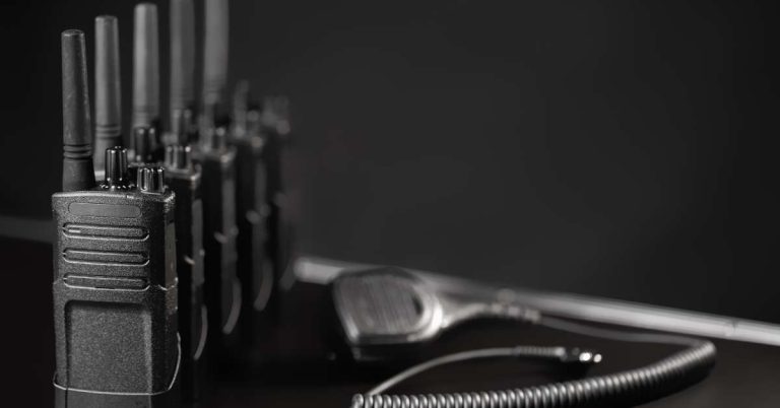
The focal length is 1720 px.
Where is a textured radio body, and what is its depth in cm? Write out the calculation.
Location: (115, 298)
Endpoints: (113, 191), (117, 406)
Size in the image = sqrt((117 - 113)^2 + (406 - 191)^2) = 215 px
Real size: about 9.9 cm
Depth = focal length * real size / size in the image = 1720 * 9.9 / 215 = 79.2 cm
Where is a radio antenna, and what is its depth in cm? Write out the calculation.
Location: (76, 115)
Endpoints: (72, 29), (78, 190)
Size in the image = sqrt((78 - 72)^2 + (190 - 29)^2) = 161 px
Real size: about 7.3 cm
Depth = focal length * real size / size in the image = 1720 * 7.3 / 161 = 78.0 cm
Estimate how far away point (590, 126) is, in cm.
102.3
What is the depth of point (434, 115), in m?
1.060
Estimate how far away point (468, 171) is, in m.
1.060
